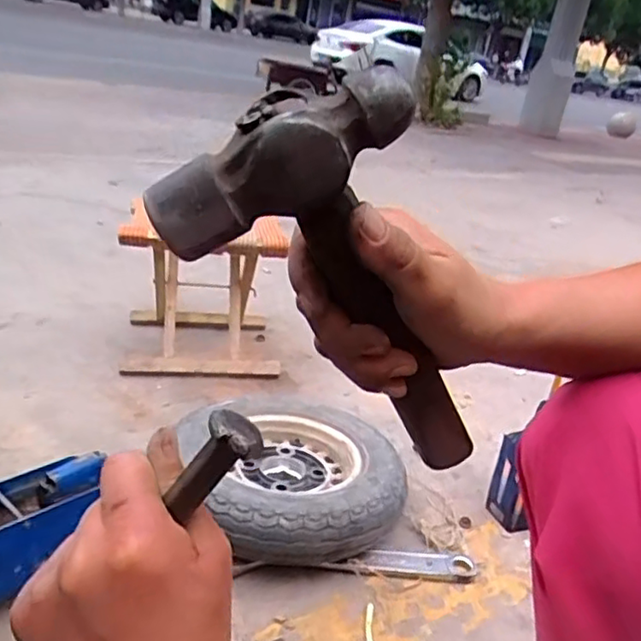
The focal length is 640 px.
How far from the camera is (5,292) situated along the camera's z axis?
4.657 feet

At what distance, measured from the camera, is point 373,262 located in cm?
27.0

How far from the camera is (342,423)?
38.72 inches

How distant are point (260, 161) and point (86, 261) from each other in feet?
5.353

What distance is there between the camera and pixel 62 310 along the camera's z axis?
1385 millimetres

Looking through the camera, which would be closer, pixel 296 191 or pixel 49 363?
pixel 296 191

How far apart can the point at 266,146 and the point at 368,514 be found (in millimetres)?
646

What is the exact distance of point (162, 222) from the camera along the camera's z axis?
0.803 ft

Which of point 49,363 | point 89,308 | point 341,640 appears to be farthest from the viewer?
point 89,308

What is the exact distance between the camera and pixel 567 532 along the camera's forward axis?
0.355m

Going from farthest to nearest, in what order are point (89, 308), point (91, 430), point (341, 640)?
point (89, 308) → point (91, 430) → point (341, 640)

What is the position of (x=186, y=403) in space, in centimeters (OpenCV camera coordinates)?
(-23.8, 14.8, 113.4)

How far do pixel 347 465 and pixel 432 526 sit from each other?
0.472ft

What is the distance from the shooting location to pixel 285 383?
1.220 meters

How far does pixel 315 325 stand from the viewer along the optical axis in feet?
0.991

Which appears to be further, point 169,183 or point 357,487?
point 357,487

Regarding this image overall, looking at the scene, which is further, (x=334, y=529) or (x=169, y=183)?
(x=334, y=529)

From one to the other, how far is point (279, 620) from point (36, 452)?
46.5 centimetres

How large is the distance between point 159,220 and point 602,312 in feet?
0.884

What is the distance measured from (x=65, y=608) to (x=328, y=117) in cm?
20.9

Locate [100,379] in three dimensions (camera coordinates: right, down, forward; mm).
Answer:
(-405, 108, 1173)

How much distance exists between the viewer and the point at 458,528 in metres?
0.885

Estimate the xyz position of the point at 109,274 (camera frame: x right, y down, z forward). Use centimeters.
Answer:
(-54.6, -11.8, 165.1)
